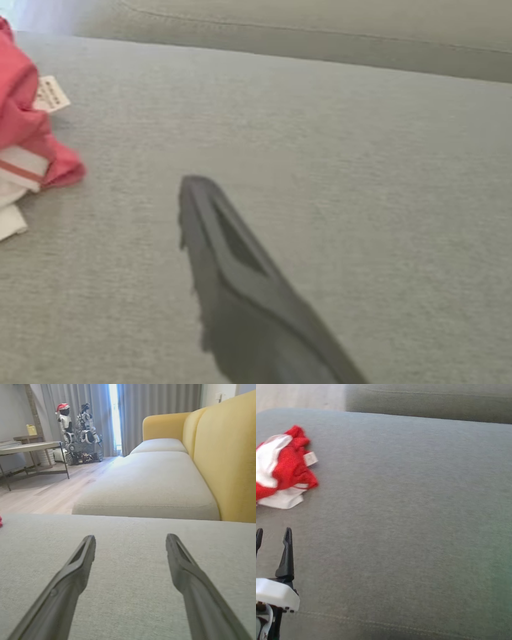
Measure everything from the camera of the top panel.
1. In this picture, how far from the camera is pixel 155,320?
Approx. 0.251 m.
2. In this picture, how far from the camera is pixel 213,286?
Approx. 0.088 m.
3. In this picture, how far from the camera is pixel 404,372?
Approx. 0.268 m.
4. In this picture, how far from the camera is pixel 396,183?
Approx. 0.370 m.
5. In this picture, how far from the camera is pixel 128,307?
Approx. 0.251 m.
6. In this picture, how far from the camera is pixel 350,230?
Approx. 0.326 m.
